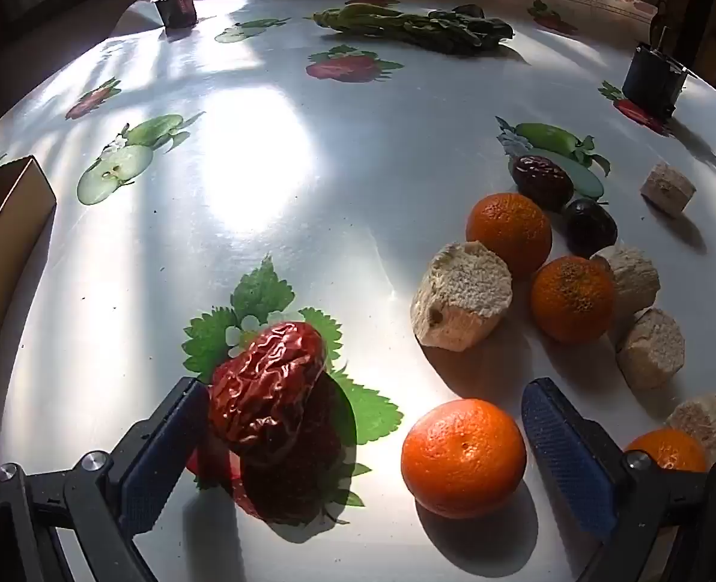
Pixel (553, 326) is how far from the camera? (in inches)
Estimated at 4 in.
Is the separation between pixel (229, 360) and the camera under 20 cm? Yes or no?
yes
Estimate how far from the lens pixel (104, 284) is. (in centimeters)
It's about 14 cm away.
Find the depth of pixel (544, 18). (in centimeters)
That's 37 cm.
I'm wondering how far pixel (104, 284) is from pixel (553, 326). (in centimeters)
That's roughly 18 cm.
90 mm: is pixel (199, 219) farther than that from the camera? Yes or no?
yes
